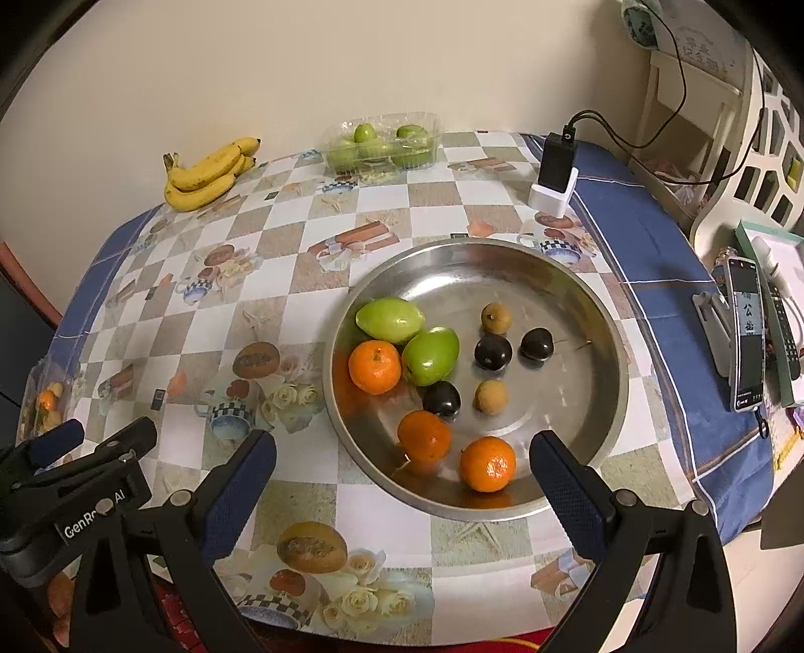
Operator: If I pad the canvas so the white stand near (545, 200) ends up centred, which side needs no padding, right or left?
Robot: left
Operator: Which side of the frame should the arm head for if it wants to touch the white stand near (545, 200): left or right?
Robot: right
